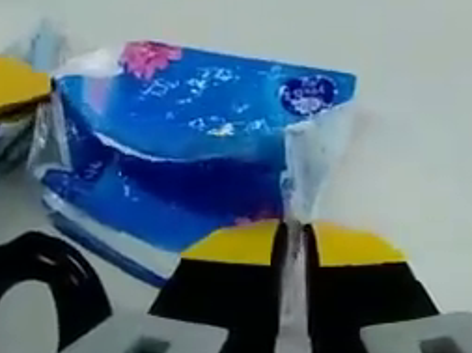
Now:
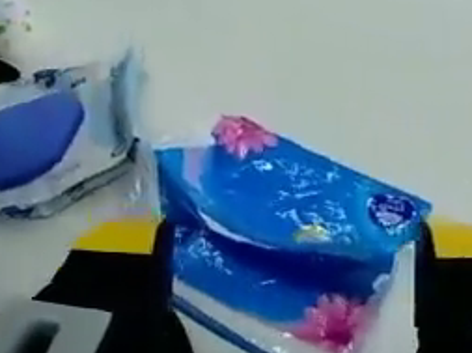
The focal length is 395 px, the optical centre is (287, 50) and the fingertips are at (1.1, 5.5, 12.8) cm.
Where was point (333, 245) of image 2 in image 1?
[241, 145]
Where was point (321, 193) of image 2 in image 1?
[228, 92]
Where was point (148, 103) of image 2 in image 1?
[67, 61]
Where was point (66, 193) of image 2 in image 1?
out of view
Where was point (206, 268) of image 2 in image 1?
[117, 199]
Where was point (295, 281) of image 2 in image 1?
[207, 194]
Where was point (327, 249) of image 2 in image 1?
[235, 151]
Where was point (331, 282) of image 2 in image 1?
[243, 188]
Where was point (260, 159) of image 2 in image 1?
[165, 76]
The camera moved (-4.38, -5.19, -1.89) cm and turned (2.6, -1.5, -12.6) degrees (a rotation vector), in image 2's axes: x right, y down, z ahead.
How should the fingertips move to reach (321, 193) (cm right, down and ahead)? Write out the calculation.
Same point in image 1: (228, 92)
Lens distortion: small
Corrected for the turn = (228, 92) rotated by (-2.6, 1.5, 12.6) degrees = (228, 97)
Disparity in y = 97 - 193 = -96 px
Pixels from centre = 97 - 50 = 47 px
Depth = (focal length * move down - pixels from centre * move ahead) / disparity = (395 * (-5.19) - 47 * (-1.89)) / (-96) = (-2050.05 - (-88.83)) / (-96) = -1961.22 / (-96) = 20.4 cm
Right of the camera: about 1.8 cm
Down from the camera: about 7.7 cm
From the fingertips = (right, down, depth) - fingertips = (1.8, 7.7, 20.4) - (1.1, 5.5, 12.8) = (0.7, 2.2, 7.6) cm
Between the fingers? no
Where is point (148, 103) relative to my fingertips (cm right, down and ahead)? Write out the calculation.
Same point in image 1: (67, 61)
Lens distortion: too large to triangulate
Depth by eye: about 26.4 cm
Right of the camera: about -9.8 cm
Down from the camera: about 3.7 cm
From the fingertips = (right, down, depth) - fingertips = (-9.8, 3.7, 26.4) - (1.1, 5.5, 12.8) = (-10.9, -1.8, 13.6) cm
Between the fingers? no
